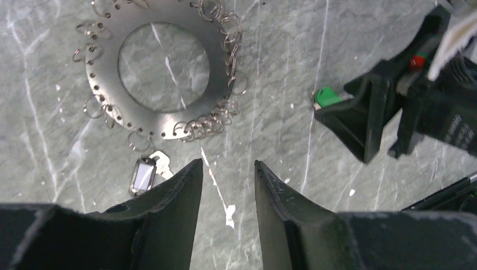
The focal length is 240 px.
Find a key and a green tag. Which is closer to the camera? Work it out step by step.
Key: at (158, 156), depth ≈ 25.8 cm
Green tag: at (327, 98), depth ≈ 28.7 cm
Compare the depths: 25.8 < 28.7
Answer: key
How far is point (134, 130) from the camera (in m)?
0.245
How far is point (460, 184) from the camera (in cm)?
39.5
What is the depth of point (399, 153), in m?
0.208
